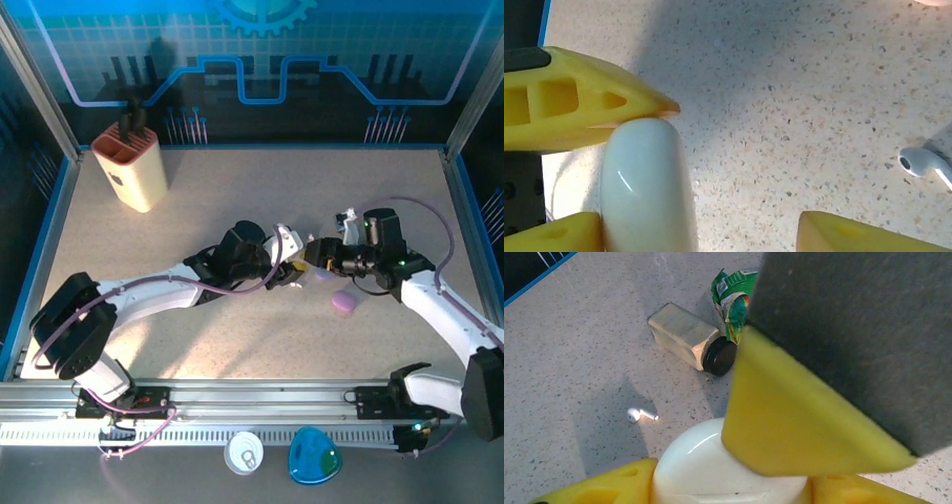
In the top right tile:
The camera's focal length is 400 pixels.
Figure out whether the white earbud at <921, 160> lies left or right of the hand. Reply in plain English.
The side of the gripper that the white earbud at <921, 160> is on is the right.
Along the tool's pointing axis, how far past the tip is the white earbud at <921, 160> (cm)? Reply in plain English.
The forward offset of the white earbud at <921, 160> from the gripper's fingertips along the gripper's pointing direction is 9.1 centimetres.
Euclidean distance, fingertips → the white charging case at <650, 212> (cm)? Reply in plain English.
The gap from the gripper tips to the white charging case at <650, 212> is around 1.5 centimetres.
